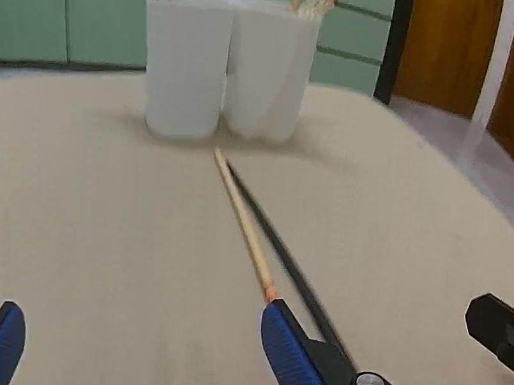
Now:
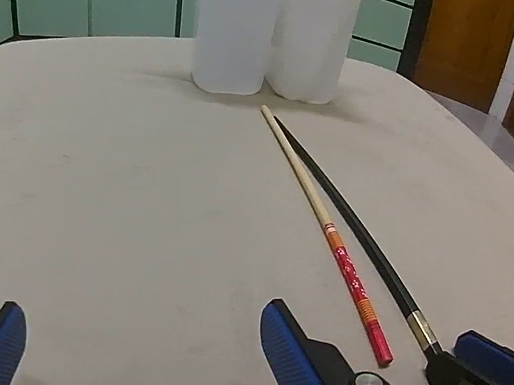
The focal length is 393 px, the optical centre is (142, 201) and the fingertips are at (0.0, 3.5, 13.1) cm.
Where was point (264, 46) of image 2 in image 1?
[218, 84]
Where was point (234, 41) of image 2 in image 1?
[184, 83]
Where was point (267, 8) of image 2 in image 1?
[217, 47]
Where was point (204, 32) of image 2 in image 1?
[153, 74]
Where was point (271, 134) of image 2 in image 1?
[222, 181]
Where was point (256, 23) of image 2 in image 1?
[206, 64]
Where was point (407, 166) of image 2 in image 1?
[365, 205]
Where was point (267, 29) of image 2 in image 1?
[220, 67]
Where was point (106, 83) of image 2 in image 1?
[59, 129]
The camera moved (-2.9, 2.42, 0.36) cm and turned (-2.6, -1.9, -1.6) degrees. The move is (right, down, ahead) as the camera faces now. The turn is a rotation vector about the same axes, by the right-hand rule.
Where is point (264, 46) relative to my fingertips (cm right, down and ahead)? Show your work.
In image 1: (218, 84)
Lens distortion: too large to triangulate
Estimated depth ≈ 31.0 cm
Right of the camera ≈ 10.6 cm
Down from the camera ≈ -13.4 cm
From the fingertips = (right, down, depth) - fingertips = (10.6, -13.4, 31.0) - (0.0, 3.5, 13.1) = (10.6, -16.9, 17.9) cm
Between the fingers? no
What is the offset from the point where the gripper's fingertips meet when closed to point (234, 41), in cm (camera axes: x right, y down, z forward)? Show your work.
In image 1: (184, 83)
Lens distortion: too large to triangulate
Estimated depth ≈ 30.6 cm
Right of the camera ≈ 7.8 cm
Down from the camera ≈ -13.5 cm
From the fingertips = (right, down, depth) - fingertips = (7.8, -13.5, 30.6) - (0.0, 3.5, 13.1) = (7.8, -17.0, 17.5) cm
Between the fingers? no
